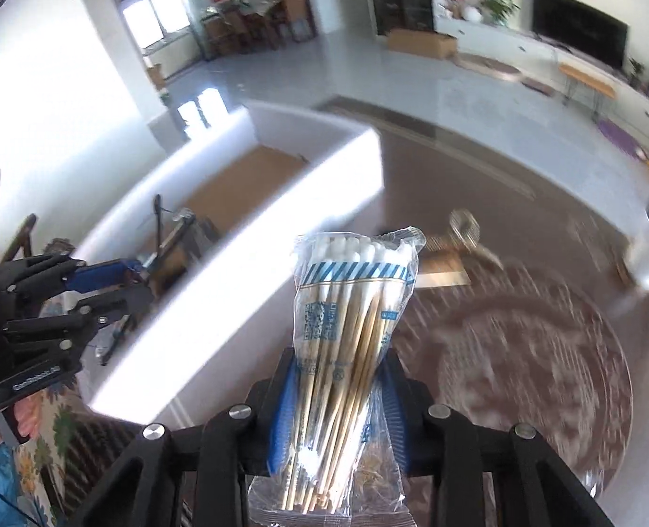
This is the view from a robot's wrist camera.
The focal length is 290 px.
Question: How far apart, point to point, are the spot at pixel x=333, y=391 and the box at x=284, y=203?
Answer: 24.7 centimeters

Question: How far into the scene is the box at x=284, y=203, counting from the camera?
Answer: 31.6 centimeters

Question: Identify whichever of the spot at pixel x=333, y=391 and the spot at pixel x=106, y=342 lies farther from the camera.
Answer: The spot at pixel x=106, y=342

